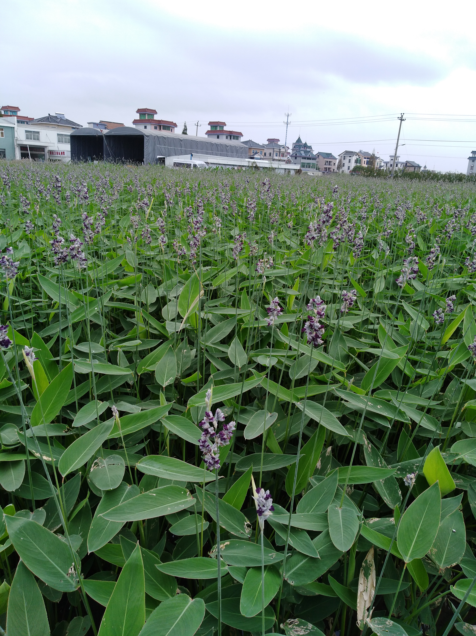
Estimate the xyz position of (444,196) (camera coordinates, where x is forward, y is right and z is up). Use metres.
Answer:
(7.30, 3.98, 2.34)

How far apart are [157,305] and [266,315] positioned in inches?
26.4

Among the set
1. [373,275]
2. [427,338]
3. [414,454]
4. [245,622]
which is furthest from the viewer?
[373,275]

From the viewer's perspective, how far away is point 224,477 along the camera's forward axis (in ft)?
3.85

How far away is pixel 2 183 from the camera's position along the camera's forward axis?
534cm

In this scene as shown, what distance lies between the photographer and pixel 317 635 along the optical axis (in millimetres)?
805

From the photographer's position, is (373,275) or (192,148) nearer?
(373,275)

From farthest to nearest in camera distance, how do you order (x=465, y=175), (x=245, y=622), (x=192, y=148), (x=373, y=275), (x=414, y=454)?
(x=192, y=148), (x=465, y=175), (x=373, y=275), (x=414, y=454), (x=245, y=622)

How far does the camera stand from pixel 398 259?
10.9 ft

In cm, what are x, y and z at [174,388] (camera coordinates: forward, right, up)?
(158, -26, -30)

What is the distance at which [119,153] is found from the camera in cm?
2514

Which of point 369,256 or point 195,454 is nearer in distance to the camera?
point 195,454

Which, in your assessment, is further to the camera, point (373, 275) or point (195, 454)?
point (373, 275)

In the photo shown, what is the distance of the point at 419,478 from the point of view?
3.76 ft

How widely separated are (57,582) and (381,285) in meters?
2.10

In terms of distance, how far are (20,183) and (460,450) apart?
6.71 meters

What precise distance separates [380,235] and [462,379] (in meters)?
1.62

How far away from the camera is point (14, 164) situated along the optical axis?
10.6m

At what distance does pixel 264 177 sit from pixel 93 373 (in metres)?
8.83

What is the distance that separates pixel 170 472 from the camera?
3.25ft

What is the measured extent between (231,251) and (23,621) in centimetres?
230

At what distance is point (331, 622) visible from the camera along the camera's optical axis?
102cm

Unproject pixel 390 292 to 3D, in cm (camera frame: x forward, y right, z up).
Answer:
(237, 95, 16)
